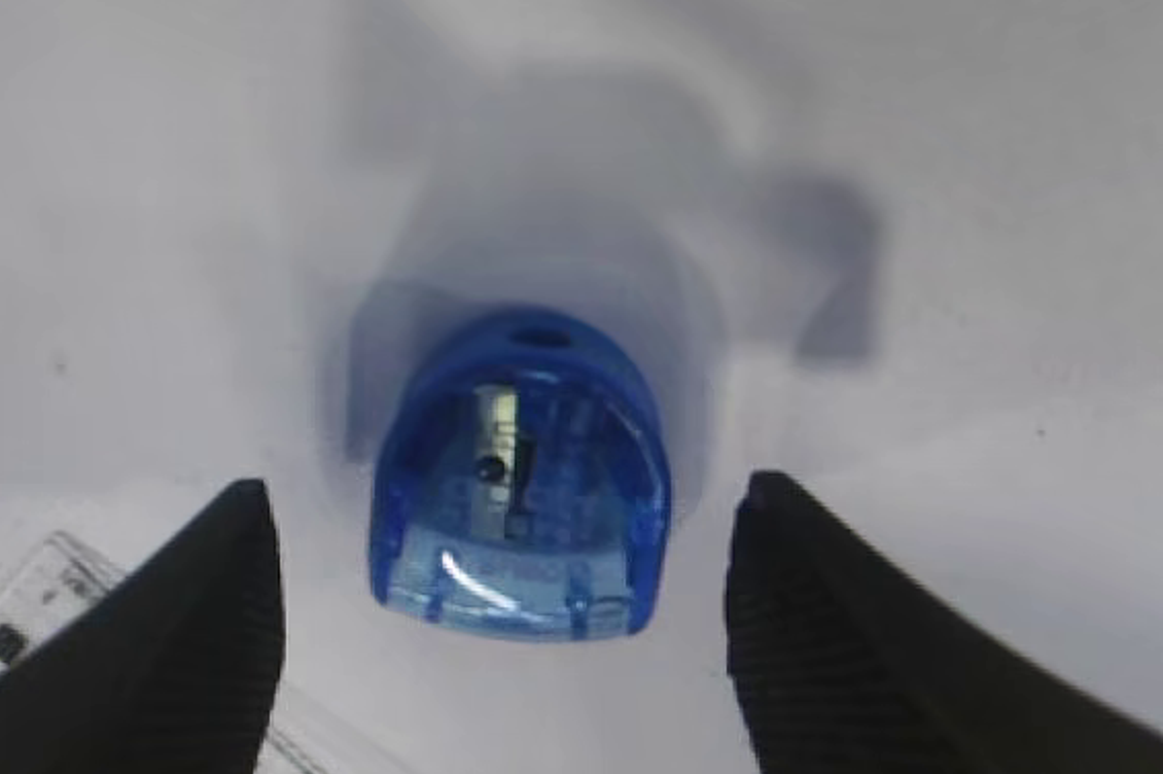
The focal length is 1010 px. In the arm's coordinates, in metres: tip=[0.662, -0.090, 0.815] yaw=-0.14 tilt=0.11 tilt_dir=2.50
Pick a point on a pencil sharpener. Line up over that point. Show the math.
Pencil sharpener: pixel (521, 474)
Going straight down, the gripper lands at: (499, 498)
Offset right in the picture ≈ 0.003 m
Offset up in the picture ≈ 0.003 m
Picture right, in the arm's axes = (cos(yaw), sin(yaw)) = (cos(-0.14), sin(-0.14)) = (0.990, -0.140)
Picture up, in the arm's axes = (-sin(yaw), cos(yaw)) = (0.140, 0.990)
Move = offset right × picture right + offset up × picture up = 0.003 × (0.990, -0.140) + 0.003 × (0.140, 0.990) = (0.003, 0.003) m
Target = tip + move = (0.662, -0.090) + (0.003, 0.003) = (0.665, -0.087) m
Length of the move = √(0.003² + 0.003²) = 0.004 m
Lined up before moving (within 0.02 m)? 0.004 < 0.02, so yes
